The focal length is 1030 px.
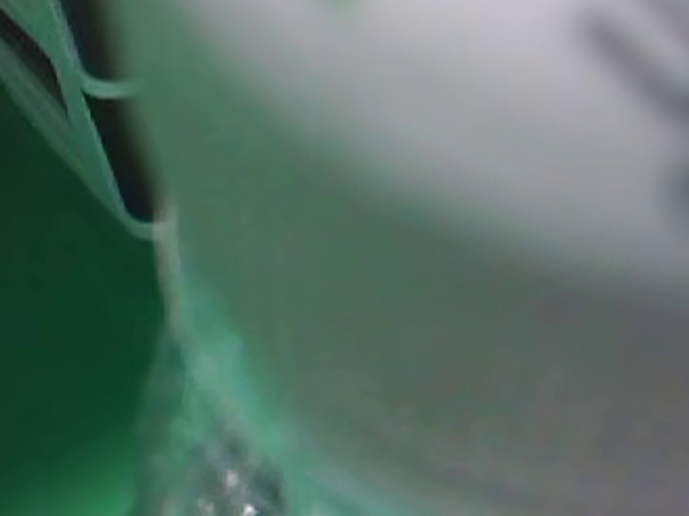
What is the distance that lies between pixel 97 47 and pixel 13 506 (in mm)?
196

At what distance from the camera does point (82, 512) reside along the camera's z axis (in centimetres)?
44.4

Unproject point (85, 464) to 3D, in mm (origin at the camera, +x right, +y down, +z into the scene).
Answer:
(-108, 86, 460)

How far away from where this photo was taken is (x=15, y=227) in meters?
0.56

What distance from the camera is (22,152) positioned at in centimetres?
60.6

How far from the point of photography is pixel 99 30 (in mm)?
457

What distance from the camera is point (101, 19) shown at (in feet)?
1.49

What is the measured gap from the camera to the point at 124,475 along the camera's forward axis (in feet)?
1.49

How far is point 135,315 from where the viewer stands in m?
0.51

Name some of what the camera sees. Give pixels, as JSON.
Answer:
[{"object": "water bottle", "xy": [618, 135]}]

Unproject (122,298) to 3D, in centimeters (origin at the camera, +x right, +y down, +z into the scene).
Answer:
(-10.7, 1.9, 52.2)

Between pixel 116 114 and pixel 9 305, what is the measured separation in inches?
4.37

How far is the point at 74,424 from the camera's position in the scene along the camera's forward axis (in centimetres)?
47.5
